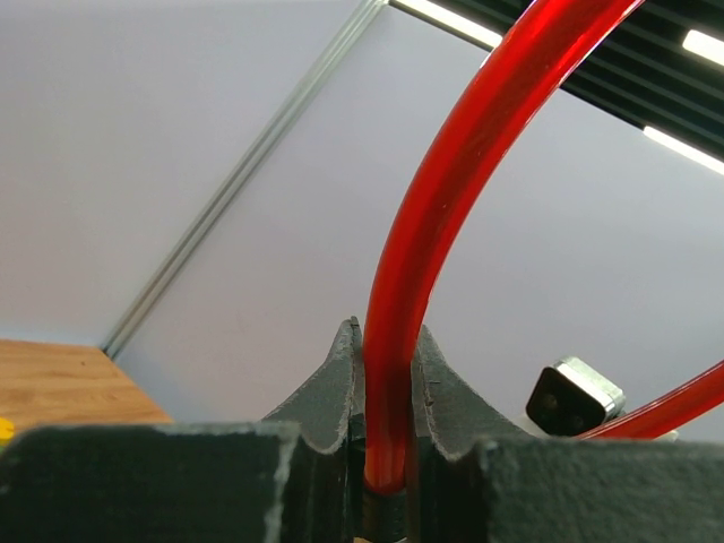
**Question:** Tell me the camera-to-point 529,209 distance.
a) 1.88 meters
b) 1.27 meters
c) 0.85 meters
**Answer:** c) 0.85 meters

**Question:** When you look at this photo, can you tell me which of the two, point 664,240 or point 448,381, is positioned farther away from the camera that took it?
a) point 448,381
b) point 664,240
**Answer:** b) point 664,240

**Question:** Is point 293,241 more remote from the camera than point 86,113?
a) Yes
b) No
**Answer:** a) Yes

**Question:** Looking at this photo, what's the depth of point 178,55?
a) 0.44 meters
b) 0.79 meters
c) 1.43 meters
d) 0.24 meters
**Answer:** b) 0.79 meters

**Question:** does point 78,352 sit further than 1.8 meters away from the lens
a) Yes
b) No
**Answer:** b) No

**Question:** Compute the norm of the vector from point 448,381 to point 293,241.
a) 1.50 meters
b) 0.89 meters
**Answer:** b) 0.89 meters

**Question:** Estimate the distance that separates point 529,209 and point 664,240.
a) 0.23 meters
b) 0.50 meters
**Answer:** a) 0.23 meters

